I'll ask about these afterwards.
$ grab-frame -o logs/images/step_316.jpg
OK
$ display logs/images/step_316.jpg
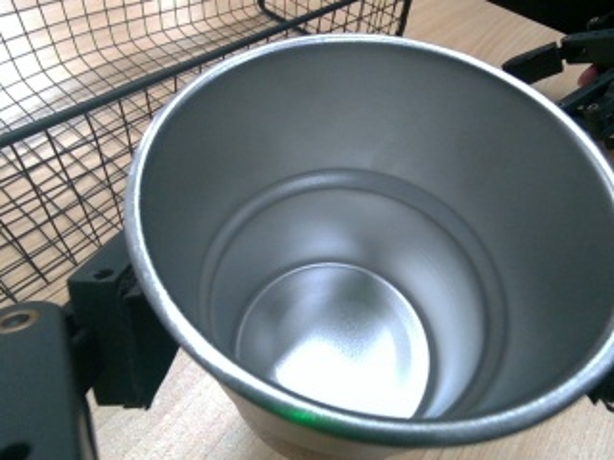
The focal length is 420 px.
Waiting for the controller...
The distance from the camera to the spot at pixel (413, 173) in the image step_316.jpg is 0.11m.
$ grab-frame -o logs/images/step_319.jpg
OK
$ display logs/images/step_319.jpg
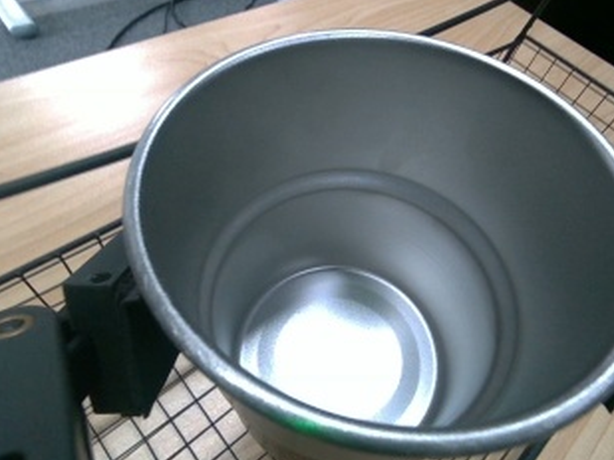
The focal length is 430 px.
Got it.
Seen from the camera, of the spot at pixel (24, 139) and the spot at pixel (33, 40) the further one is the spot at pixel (33, 40).
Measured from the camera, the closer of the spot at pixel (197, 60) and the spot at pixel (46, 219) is the spot at pixel (46, 219).
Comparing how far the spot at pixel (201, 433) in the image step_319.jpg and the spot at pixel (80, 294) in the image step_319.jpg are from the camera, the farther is the spot at pixel (201, 433) in the image step_319.jpg.
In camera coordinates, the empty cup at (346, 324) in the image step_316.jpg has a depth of 0.12m.
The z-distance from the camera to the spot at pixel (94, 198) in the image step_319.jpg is 0.26m.
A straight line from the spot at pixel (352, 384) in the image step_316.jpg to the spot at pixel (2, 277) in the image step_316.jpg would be 0.18m long.
